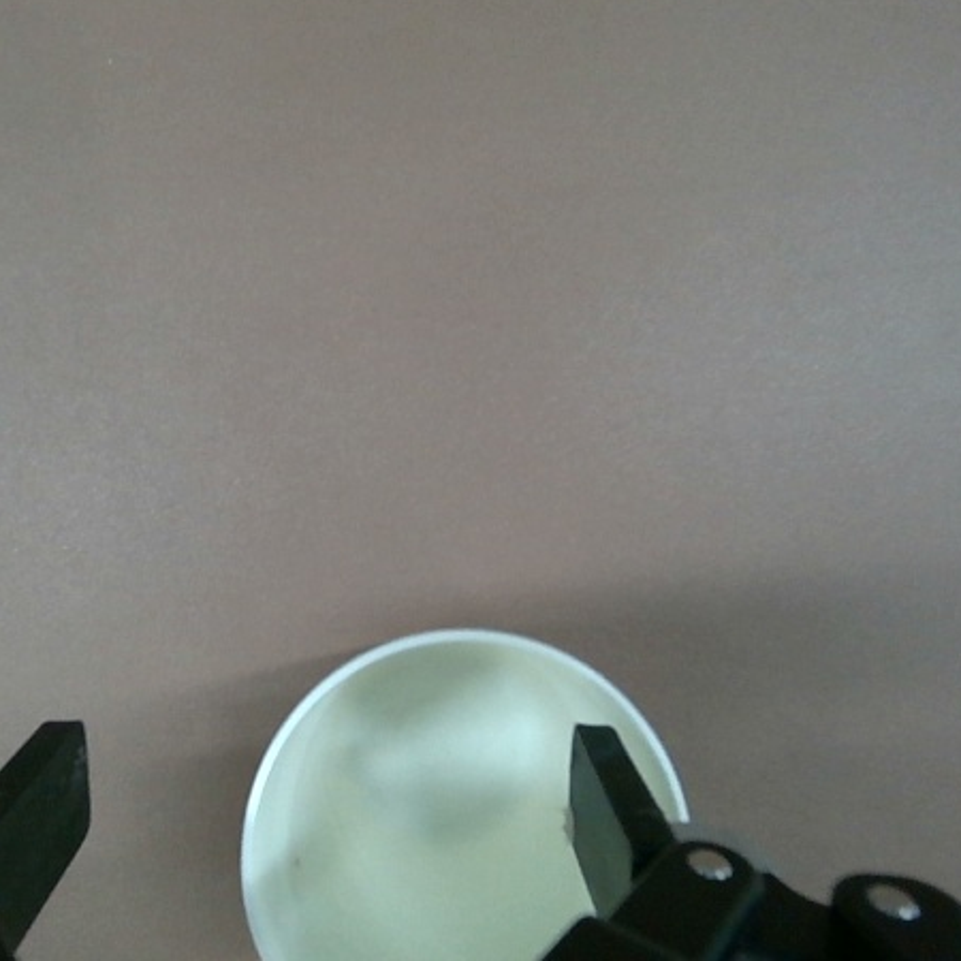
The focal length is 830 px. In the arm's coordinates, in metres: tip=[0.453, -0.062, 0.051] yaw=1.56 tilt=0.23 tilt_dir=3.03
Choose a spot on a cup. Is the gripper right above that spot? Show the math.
Cup: pixel (404, 838)
Spot straight below the gripper: (337, 726)
Error right in the picture ~ 0.016 m
Error up in the picture ~ -0.029 m
Picture right, in the arm's axes = (cos(yaw), sin(yaw)) = (cos(1.56), sin(1.56)) = (0.011, 1.000)
Picture up, in the arm's axes = (-sin(yaw), cos(yaw)) = (-1.000, 0.011)
Move = error right * picture right + error up * picture up = 0.016 * (0.011, 1.000) + (-0.029) * (-1.000, 0.011) = (0.029, 0.016) m
Target = tip + move = (0.453, -0.062) + (0.029, 0.016) = (0.482, -0.046) m
Distance to move = sqrt(0.029**2 + 0.016**2) = 0.033 m
Lined up (within 0.02 m)? 0.033 >= 0.02, so no
